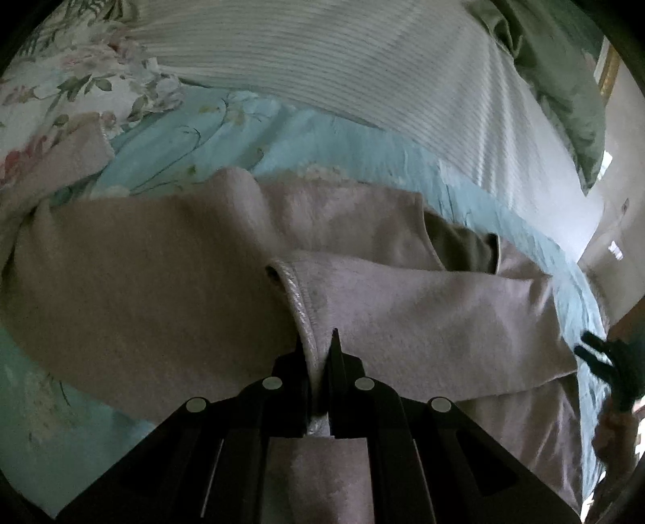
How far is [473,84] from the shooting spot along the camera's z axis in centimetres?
25.0

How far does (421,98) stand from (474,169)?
0.18m

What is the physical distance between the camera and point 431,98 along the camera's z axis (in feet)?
0.94

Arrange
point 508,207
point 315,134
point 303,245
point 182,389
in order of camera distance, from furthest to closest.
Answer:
1. point 508,207
2. point 315,134
3. point 303,245
4. point 182,389

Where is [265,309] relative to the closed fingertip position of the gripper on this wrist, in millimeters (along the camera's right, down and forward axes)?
(-30, -12, 13)

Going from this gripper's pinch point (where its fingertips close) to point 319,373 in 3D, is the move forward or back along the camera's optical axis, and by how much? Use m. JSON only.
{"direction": "back", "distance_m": 0.042}

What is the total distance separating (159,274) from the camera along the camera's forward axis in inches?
5.18

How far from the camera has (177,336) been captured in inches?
4.69

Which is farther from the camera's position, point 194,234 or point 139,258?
point 194,234

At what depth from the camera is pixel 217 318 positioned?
13.2 cm

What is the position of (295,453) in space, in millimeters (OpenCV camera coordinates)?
(-12, 96, 107)

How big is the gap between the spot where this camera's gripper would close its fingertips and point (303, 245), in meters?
0.08

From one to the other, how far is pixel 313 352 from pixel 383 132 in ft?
1.17

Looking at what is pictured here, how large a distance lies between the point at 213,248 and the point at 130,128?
22.3cm

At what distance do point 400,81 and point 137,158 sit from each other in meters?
0.35

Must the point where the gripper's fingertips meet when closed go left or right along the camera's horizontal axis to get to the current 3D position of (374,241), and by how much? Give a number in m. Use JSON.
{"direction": "right", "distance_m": 0.052}

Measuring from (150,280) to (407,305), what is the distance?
169 millimetres

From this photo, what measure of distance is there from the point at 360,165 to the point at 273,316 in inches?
8.54

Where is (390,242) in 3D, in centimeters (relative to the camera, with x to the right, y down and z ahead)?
(6.9, -2.8, 22.7)

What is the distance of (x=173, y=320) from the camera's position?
12.2 centimetres

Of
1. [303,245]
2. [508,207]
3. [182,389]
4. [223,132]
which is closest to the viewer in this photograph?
[182,389]

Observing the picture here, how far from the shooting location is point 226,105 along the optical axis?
255mm

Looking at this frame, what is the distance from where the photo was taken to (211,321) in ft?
0.43

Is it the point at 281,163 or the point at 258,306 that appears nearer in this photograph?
the point at 258,306

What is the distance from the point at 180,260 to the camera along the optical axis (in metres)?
0.14

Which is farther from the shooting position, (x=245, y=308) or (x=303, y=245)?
(x=303, y=245)

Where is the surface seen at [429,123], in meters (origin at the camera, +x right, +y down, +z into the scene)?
(0.179, -0.236, 0.319)
